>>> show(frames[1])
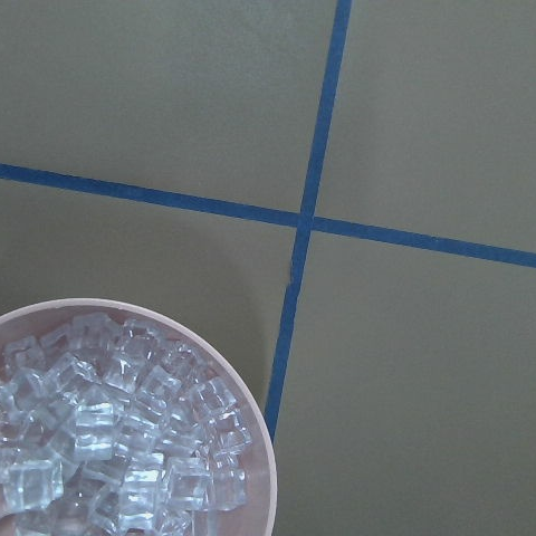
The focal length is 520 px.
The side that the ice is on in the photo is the left.
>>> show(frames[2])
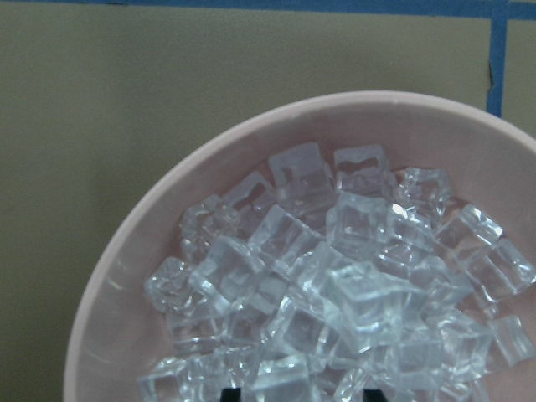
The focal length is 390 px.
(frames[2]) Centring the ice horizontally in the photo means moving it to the left.
